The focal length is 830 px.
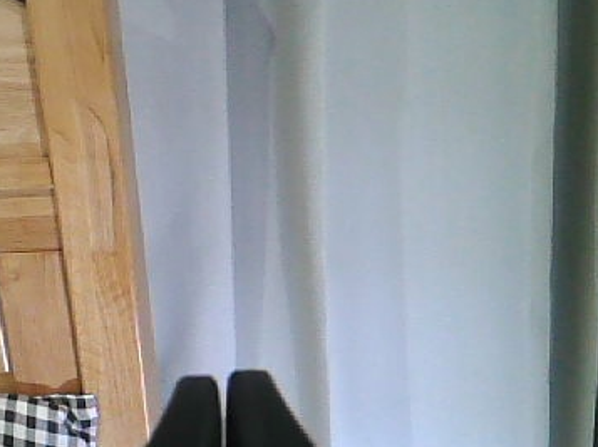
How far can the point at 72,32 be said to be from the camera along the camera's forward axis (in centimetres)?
64.9

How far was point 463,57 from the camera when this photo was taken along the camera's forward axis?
0.792 metres

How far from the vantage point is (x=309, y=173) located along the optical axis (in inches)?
30.10

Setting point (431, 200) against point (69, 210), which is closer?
point (69, 210)

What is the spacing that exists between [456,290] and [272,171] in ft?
0.717

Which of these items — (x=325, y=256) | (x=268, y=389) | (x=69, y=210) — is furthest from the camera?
(x=325, y=256)

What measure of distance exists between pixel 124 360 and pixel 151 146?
0.258 metres

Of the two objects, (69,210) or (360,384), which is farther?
(360,384)

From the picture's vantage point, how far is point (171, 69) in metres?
0.805

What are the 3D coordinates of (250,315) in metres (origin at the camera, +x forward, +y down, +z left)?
(0.877, 0.098, 0.051)

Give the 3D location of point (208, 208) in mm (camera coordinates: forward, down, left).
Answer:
(942, -17, 102)

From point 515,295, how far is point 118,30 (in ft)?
1.510

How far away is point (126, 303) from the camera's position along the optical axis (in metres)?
0.743

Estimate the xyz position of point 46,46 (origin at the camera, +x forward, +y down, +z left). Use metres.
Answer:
(0.653, -0.142, 0.202)

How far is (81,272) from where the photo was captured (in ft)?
2.374

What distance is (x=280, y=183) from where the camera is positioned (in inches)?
31.97

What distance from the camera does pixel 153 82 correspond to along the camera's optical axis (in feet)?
2.643

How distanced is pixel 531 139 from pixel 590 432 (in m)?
0.403

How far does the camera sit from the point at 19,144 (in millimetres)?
703

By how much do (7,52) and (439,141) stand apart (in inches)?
15.95

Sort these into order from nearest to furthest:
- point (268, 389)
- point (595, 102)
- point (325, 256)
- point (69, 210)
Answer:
point (268, 389)
point (69, 210)
point (325, 256)
point (595, 102)

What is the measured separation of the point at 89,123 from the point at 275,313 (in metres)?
0.291
